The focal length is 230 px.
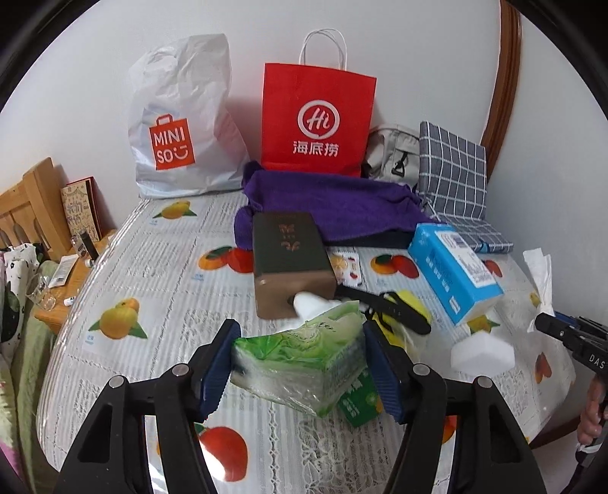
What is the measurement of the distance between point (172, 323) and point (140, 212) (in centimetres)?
28.9

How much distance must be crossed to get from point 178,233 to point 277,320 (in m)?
0.228

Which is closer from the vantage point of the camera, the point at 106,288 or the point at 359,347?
the point at 359,347

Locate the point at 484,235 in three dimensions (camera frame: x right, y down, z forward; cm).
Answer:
(43.2, -6.8, 42.0)

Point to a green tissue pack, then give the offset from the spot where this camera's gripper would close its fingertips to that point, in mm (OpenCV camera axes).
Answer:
(300, 365), offset (0, 5, -45)

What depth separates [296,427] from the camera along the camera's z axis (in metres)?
0.169

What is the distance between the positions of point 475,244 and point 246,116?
0.589 metres

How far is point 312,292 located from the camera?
22.8cm

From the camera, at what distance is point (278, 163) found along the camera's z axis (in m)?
0.474

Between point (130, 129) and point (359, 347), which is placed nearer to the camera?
point (359, 347)

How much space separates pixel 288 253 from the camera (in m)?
0.240

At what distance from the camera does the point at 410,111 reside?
0.489 meters

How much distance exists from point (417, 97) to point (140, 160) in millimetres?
690

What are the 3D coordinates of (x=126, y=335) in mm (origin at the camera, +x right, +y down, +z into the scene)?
(-199, 82, 204)

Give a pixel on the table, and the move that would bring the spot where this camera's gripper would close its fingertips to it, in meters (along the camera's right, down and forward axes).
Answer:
[152,274], offset (-0.203, -0.021, 0.145)

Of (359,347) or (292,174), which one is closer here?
(359,347)

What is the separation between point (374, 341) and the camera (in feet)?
0.307

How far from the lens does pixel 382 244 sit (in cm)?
36.2

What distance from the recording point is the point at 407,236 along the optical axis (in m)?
0.351
